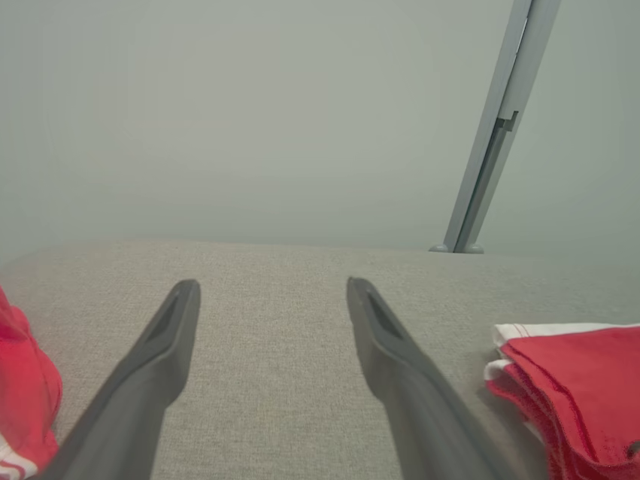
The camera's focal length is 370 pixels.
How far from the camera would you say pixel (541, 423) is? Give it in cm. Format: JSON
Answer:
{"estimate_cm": 21}
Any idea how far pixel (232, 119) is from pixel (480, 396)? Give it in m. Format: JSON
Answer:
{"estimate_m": 0.55}
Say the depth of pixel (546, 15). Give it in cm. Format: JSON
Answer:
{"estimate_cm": 62}
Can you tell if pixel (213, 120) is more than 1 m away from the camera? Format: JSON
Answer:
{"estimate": false}
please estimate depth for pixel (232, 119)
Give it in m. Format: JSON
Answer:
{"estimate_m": 0.63}
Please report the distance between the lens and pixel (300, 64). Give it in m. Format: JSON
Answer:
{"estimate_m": 0.61}
